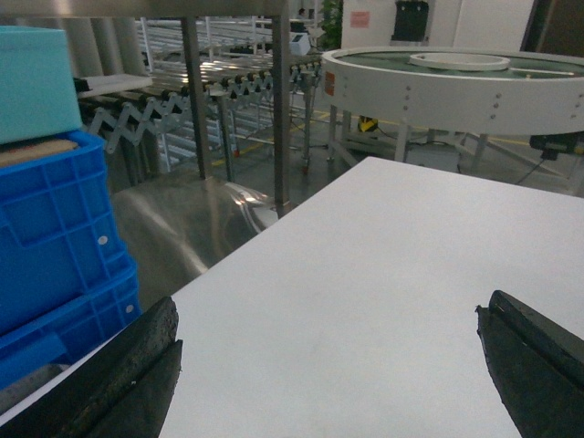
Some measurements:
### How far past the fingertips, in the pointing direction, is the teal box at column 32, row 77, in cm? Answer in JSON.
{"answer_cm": 32.5}

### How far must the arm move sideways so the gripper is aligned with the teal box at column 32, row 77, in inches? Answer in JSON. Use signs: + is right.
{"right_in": -10.9}

